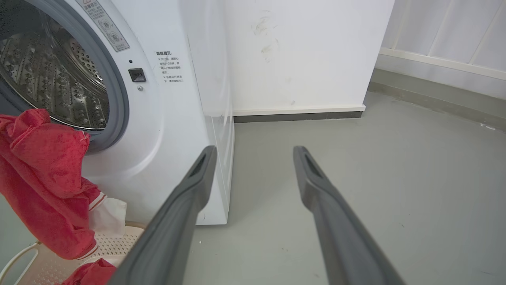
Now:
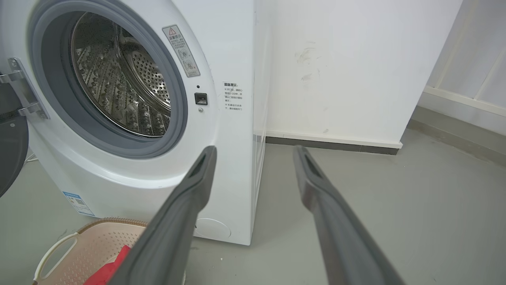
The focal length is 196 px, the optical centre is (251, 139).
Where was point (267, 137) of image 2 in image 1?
[235, 117]
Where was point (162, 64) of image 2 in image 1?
[84, 41]
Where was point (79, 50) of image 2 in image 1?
[2, 44]
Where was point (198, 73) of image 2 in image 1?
[127, 46]
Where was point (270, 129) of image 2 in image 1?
[238, 108]
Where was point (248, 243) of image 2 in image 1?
[225, 222]
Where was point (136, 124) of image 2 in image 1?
[86, 119]
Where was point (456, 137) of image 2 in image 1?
[414, 94]
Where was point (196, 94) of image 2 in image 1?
[130, 70]
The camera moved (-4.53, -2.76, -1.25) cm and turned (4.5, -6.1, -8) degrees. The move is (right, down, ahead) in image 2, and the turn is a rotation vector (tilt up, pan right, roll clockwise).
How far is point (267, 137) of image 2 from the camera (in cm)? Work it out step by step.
In image 1: (235, 117)
Lens distortion: small
With the camera's turn undone = (235, 117) rotated by (-4.5, 6.1, 8) degrees = (258, 132)
Parallax in x = 258 - 267 = -9 px, too small to triangulate
Depth by eye: about 105.5 cm
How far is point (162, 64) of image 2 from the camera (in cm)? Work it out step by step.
In image 1: (84, 41)
Lens distortion: too large to triangulate
Depth by eye: about 33.0 cm
